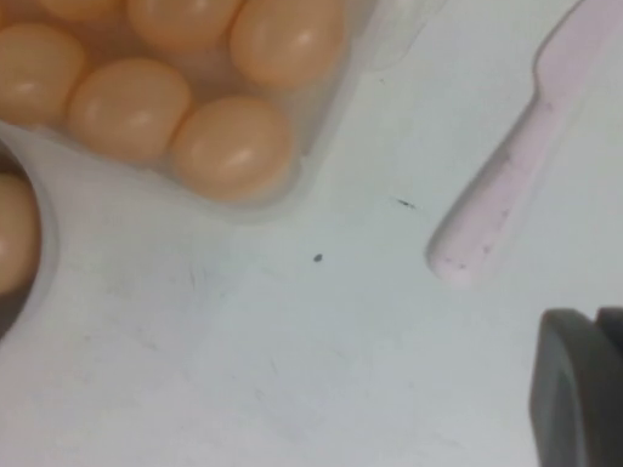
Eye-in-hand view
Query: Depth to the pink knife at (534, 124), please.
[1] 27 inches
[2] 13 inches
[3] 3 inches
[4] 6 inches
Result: [2] 13 inches
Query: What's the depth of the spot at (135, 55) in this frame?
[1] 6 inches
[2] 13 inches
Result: [2] 13 inches
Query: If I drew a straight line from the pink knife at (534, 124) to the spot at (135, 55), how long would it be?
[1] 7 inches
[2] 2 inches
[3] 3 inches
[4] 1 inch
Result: [1] 7 inches
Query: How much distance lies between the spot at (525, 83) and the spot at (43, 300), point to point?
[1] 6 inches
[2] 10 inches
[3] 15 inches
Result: [2] 10 inches
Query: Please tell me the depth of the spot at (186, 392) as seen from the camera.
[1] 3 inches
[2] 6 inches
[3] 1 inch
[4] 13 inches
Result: [4] 13 inches
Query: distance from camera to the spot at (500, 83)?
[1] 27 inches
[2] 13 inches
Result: [2] 13 inches
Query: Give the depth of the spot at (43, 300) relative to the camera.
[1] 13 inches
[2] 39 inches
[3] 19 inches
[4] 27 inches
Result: [1] 13 inches
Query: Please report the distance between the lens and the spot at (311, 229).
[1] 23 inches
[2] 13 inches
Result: [2] 13 inches
